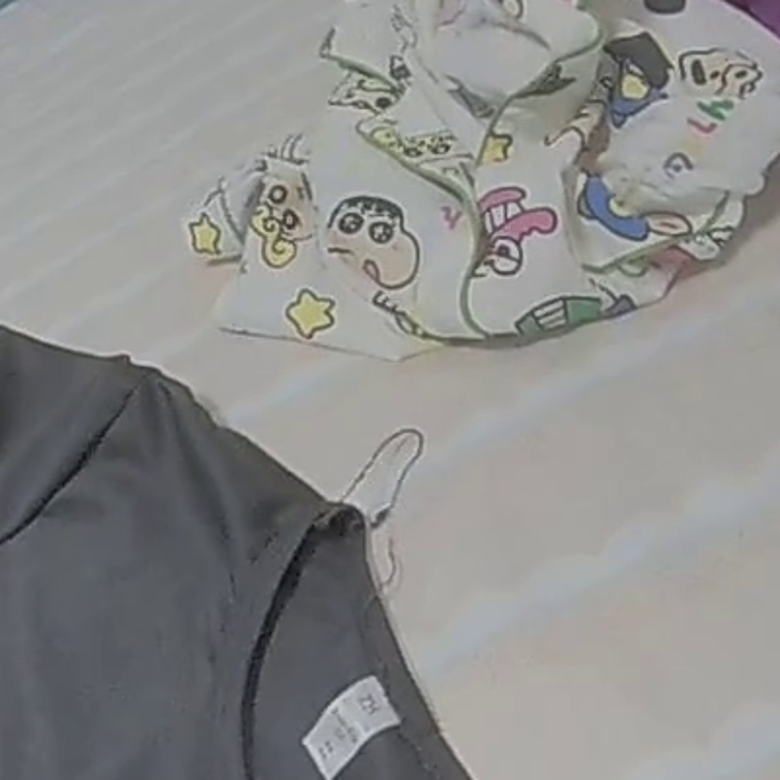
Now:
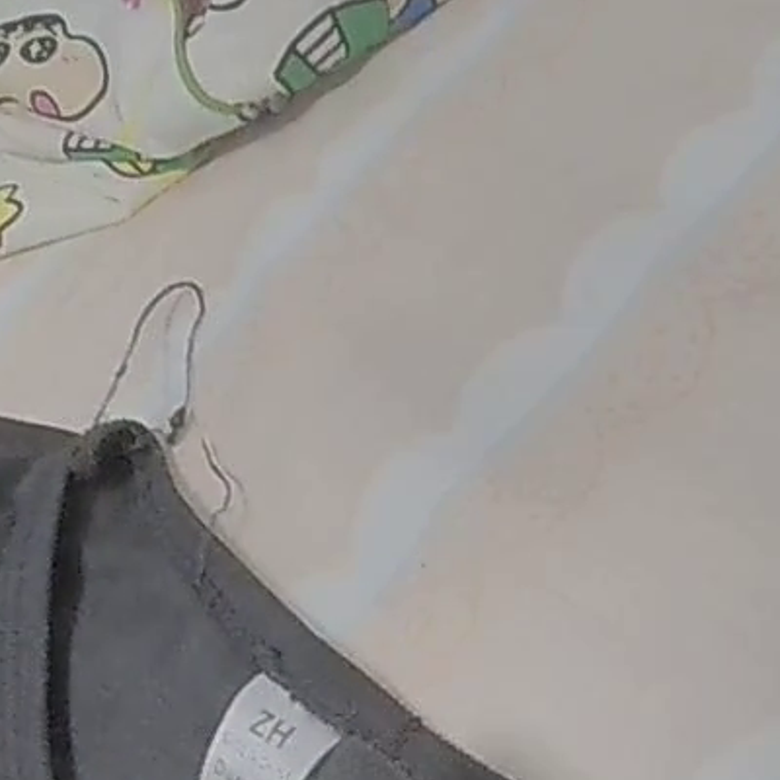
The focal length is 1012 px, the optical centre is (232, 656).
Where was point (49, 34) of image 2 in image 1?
[391, 223]
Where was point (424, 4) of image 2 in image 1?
[624, 307]
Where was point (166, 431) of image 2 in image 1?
[373, 520]
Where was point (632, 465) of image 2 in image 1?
[591, 650]
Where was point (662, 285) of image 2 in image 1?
[654, 562]
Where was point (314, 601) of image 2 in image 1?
[414, 651]
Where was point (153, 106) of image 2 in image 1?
[437, 304]
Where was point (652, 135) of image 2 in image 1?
[697, 469]
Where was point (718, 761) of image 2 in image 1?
out of view
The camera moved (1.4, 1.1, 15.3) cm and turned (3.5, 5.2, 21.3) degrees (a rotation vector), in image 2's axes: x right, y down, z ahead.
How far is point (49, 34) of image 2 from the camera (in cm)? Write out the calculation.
Match in image 1: (391, 223)
Lens distortion: too large to triangulate
Depth by eye ~ 24.4 cm
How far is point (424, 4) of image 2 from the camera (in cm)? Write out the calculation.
Match in image 1: (624, 307)
Lens distortion: too large to triangulate
Depth by eye ~ 22.0 cm
